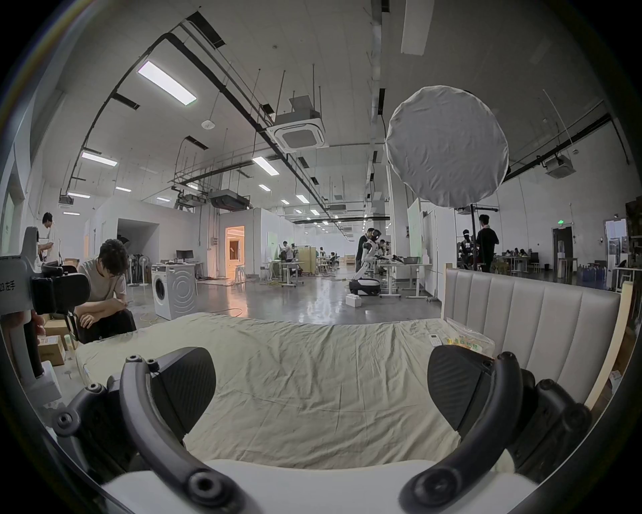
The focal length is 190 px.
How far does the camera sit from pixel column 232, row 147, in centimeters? about 585.1 cm
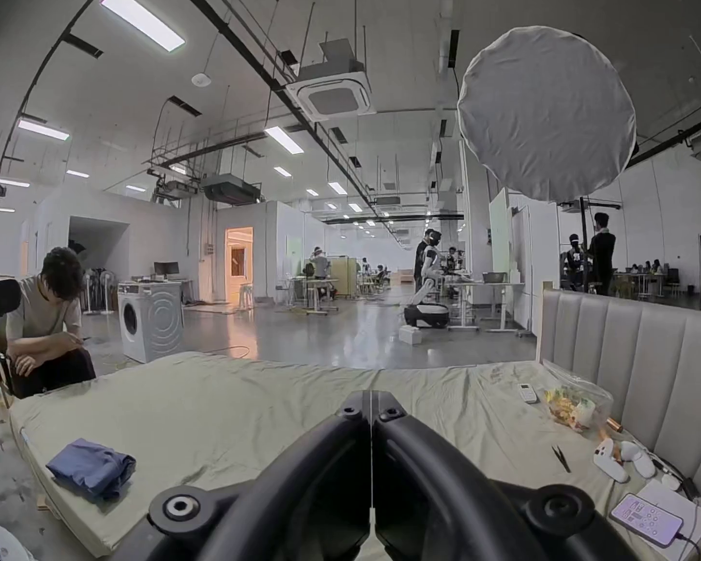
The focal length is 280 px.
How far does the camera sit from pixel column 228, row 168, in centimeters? about 724.4 cm
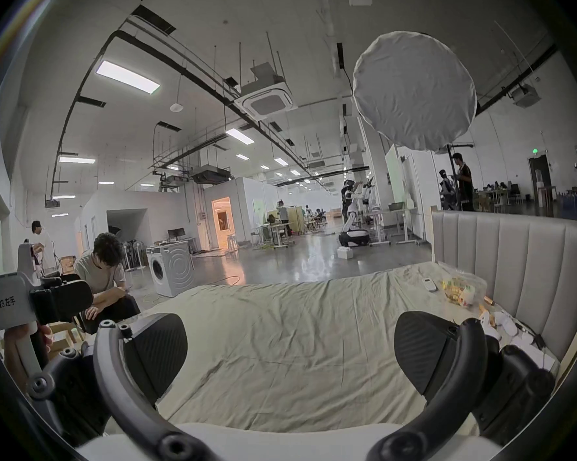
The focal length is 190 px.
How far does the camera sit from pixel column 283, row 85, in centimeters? about 264.0 cm
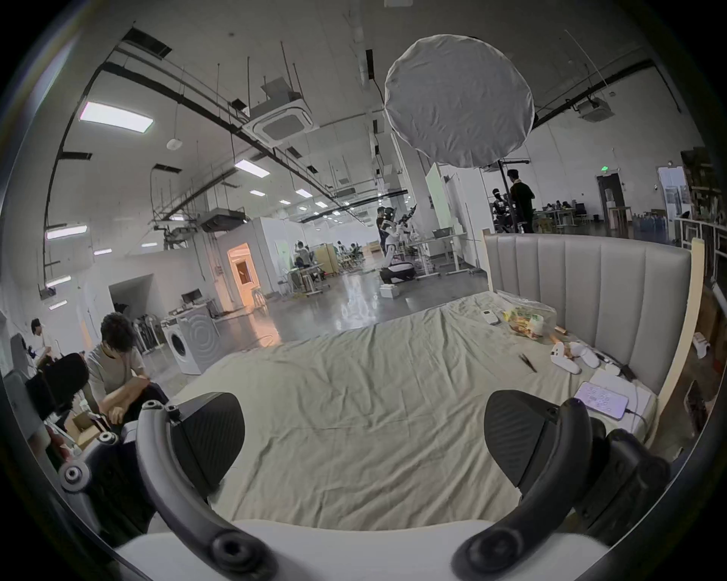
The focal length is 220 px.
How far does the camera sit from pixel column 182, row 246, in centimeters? about 594.8 cm
